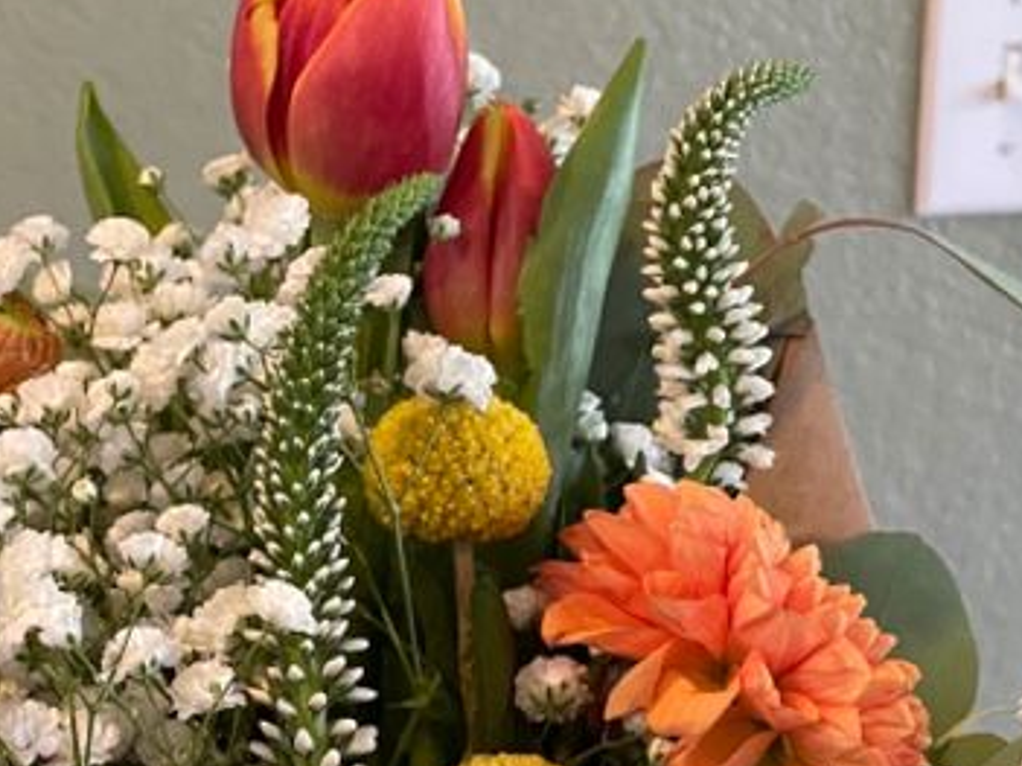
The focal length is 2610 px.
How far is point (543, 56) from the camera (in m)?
0.984
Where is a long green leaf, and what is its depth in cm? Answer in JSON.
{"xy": [577, 254], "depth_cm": 64.1}
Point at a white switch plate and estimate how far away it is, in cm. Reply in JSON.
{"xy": [1008, 68], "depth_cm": 98.2}
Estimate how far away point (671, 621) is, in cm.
58.7
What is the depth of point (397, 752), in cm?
65.2
